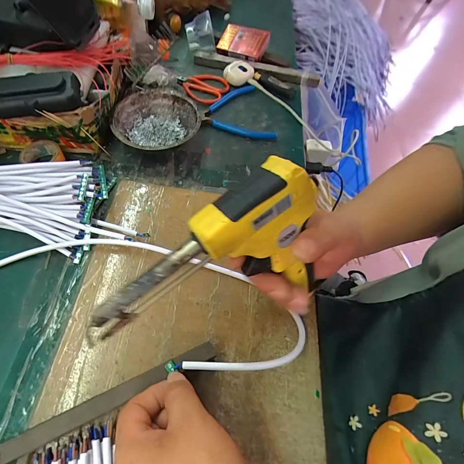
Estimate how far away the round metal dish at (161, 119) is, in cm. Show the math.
Opposite edges: (110, 120), (201, 120)
True size ≈ 13.6 cm
Size in pixels = 201 - 110 = 91 px
Focal length ≈ 280 px
Depth = focal length * true size / size in pixels = 280 * 13.6 / 91 = 41.8 cm
